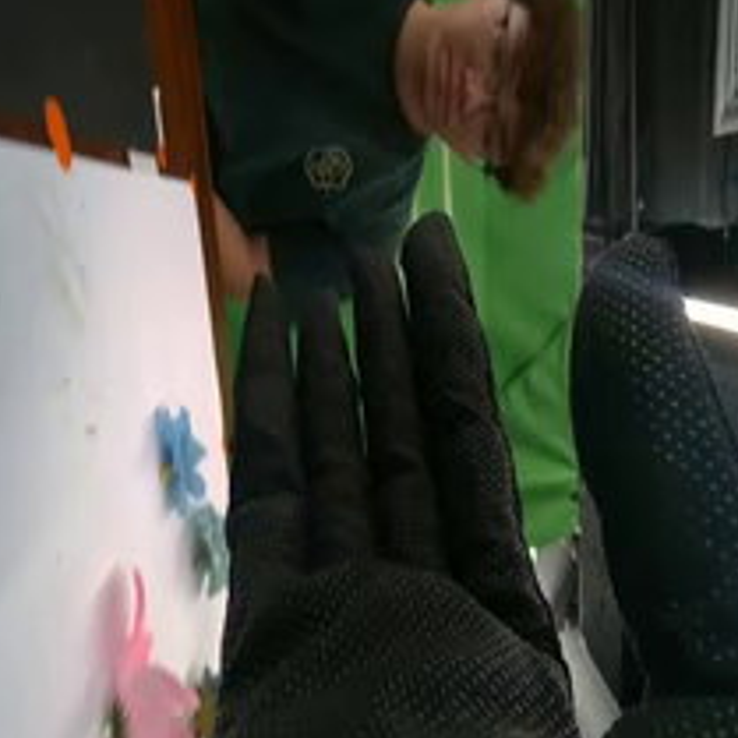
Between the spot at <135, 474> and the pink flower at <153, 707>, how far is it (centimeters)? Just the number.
8.7
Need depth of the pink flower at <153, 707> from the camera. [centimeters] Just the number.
20.9
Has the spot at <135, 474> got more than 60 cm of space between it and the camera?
Nope
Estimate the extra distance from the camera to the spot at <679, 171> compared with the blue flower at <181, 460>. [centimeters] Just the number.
180.9
